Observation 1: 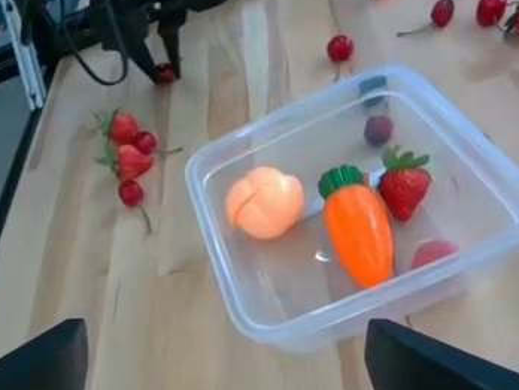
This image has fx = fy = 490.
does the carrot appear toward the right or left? right
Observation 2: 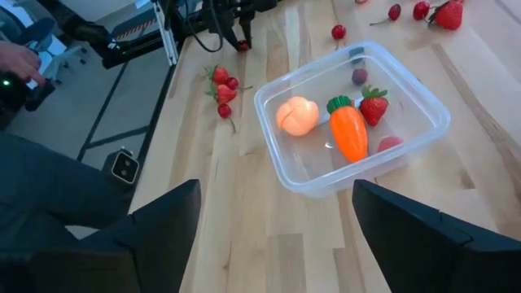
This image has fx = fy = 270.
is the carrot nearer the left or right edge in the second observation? right
